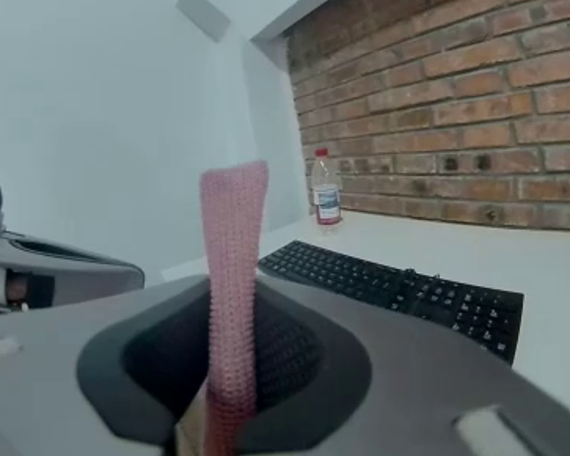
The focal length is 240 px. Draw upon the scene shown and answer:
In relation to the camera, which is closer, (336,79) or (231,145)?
(336,79)

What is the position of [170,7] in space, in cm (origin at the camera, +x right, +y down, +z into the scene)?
(-39.8, -79.5, 55.2)

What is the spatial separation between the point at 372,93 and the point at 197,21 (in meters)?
0.715

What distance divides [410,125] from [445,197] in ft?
0.671

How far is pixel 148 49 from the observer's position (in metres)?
0.558

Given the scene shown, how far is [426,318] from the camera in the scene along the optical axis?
0.295 meters

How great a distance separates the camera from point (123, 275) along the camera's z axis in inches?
5.27

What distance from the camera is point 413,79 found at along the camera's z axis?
0.511m

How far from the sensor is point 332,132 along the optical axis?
76.2 cm

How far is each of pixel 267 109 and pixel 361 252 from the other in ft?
1.902

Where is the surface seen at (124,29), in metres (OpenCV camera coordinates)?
(-0.525, -0.645, 0.488)

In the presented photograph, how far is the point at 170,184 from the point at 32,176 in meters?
0.445

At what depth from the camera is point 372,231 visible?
2.071 ft

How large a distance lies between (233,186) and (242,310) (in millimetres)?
49

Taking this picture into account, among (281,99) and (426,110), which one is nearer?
(426,110)

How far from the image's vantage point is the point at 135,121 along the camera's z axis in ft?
1.973

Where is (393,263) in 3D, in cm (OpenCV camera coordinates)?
(21.1, 7.4, 47.4)

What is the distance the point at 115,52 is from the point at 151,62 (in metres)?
0.130

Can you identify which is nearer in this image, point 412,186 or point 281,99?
point 412,186

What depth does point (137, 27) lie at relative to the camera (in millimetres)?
510

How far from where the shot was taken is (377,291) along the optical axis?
36.4 centimetres
